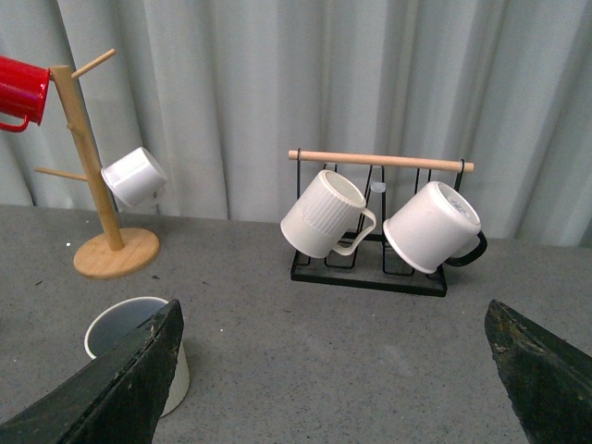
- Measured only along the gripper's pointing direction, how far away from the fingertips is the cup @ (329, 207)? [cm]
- 33.9 centimetres or so.
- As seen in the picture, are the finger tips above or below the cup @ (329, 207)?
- In the picture, the finger tips are below the cup @ (329, 207).
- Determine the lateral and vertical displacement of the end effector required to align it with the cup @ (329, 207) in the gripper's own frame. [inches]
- It's 1.3 inches to the right and 5.6 inches down.
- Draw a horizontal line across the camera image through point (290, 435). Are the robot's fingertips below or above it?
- In the camera image, the robot's fingertips are above point (290, 435).
